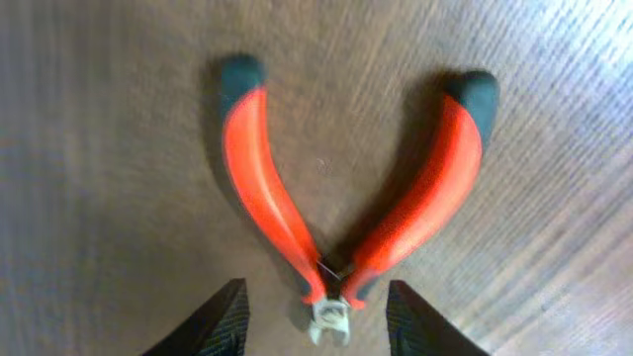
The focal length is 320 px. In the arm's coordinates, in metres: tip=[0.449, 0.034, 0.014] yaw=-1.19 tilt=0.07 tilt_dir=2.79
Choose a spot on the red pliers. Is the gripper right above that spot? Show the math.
Red pliers: pixel (429, 204)
Spot straight below the gripper: (315, 262)
Offset right in the picture ≈ 0.033 m
Offset up in the picture ≈ 0.025 m
Picture right, in the arm's axes = (cos(yaw), sin(yaw)) = (cos(-1.19), sin(-1.19)) = (0.372, -0.928)
Picture up, in the arm's axes = (-sin(yaw), cos(yaw)) = (0.928, 0.372)
Move = offset right × picture right + offset up × picture up = 0.033 × (0.372, -0.928) + 0.025 × (0.928, 0.372) = (0.035, -0.021) m
New position = tip + move = (0.449, 0.034) + (0.035, -0.021) = (0.484, 0.013) m
Length of the move = √(0.035² + (-0.021)²) = 0.041 m
Lined up (within 0.02 m)? 0.041 ≥ 0.02, so no
